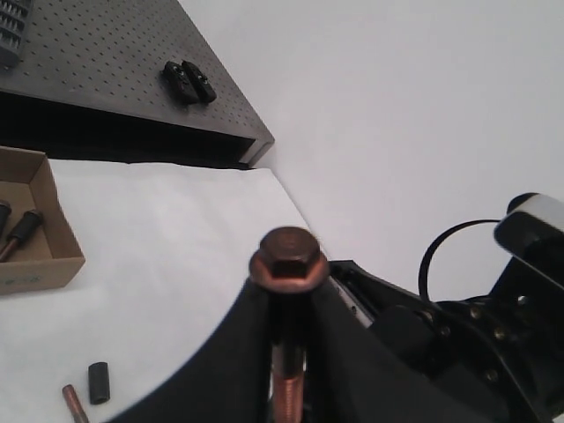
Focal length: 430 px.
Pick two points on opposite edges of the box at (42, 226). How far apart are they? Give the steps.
Real size ~ 15.5 cm
Edge pixels: (42, 153), (42, 289)
Size in the image = 289 - 153 = 136 px
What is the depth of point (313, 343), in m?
0.096
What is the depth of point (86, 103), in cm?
60.3
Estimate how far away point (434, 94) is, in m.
0.766
